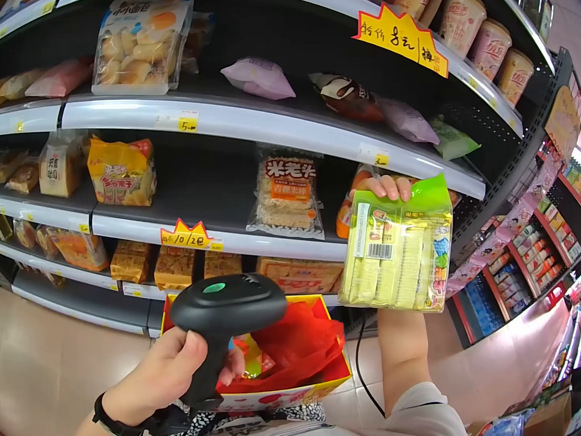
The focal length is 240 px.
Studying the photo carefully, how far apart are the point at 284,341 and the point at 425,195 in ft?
1.607

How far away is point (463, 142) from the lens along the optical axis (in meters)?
0.407

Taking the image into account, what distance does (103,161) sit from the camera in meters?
0.331

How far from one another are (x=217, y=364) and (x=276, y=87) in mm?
348

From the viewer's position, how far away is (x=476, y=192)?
460 mm

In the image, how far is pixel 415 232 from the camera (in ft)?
0.793

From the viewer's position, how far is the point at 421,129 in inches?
15.27

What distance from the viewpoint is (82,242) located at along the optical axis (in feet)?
1.457

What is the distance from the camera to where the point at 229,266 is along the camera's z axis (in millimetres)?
650

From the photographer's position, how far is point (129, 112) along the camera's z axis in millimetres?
258

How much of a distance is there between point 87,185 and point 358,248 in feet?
2.074

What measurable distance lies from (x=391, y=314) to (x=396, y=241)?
0.154m

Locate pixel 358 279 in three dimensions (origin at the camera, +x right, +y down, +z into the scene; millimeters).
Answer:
(80, 72, 271)

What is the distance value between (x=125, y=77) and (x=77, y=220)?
342mm

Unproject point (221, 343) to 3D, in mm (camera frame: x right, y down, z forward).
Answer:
(-57, 105, 175)

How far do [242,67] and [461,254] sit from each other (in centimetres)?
82.6

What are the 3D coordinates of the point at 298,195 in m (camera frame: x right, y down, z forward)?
(0.016, -0.046, 0.502)

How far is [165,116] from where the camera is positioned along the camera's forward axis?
269 millimetres
